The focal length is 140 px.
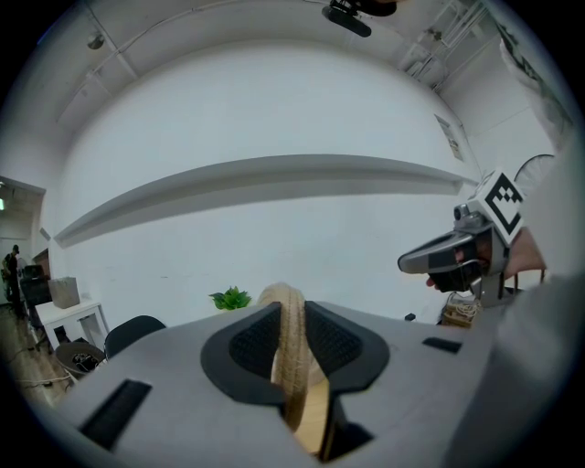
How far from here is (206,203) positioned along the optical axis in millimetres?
681

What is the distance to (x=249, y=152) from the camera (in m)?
0.56

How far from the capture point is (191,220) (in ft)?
2.19

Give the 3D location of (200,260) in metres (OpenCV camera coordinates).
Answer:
(-0.504, 0.151, 0.665)

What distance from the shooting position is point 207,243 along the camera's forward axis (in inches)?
26.53

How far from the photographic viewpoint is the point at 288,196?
737 mm

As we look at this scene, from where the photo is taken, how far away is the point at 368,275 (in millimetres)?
774

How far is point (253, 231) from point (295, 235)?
0.22 metres

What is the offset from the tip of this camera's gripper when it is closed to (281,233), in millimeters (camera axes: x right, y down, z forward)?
(-70, -53, 611)

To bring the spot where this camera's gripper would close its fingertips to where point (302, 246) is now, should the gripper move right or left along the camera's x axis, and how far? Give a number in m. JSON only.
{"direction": "right", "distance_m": 0.042}

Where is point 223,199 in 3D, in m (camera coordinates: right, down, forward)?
(-0.377, -0.184, 0.693)

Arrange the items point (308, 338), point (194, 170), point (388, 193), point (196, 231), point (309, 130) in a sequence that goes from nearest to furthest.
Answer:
point (308, 338) → point (194, 170) → point (309, 130) → point (196, 231) → point (388, 193)

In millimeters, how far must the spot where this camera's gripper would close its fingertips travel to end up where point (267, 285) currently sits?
647

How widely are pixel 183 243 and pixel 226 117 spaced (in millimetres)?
730

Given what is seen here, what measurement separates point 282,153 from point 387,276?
0.96 metres

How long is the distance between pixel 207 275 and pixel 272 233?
433 mm

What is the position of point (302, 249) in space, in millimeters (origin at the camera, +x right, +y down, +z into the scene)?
(50, 89, 731)

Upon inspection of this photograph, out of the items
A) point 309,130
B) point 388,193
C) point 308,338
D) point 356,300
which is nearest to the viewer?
point 308,338

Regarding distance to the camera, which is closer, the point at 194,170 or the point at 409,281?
the point at 194,170

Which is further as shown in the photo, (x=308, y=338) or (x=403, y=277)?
(x=403, y=277)

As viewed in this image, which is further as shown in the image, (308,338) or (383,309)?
(383,309)

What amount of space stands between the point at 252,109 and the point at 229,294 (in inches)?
39.07

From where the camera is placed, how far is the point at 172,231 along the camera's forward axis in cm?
65.1

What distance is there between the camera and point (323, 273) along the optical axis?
73.8cm

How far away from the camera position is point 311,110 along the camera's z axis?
24.23 inches

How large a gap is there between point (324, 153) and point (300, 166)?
0.518ft

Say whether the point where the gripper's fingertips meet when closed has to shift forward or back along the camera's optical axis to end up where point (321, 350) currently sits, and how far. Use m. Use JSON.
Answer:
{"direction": "back", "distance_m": 0.026}
